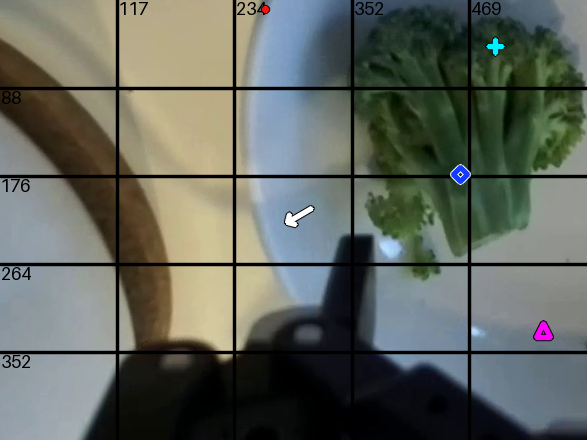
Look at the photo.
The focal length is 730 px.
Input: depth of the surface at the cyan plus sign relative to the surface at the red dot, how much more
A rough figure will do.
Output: 25 mm
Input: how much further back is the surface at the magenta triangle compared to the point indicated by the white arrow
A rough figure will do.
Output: 38 mm
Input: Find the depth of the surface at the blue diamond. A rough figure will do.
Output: 184 mm
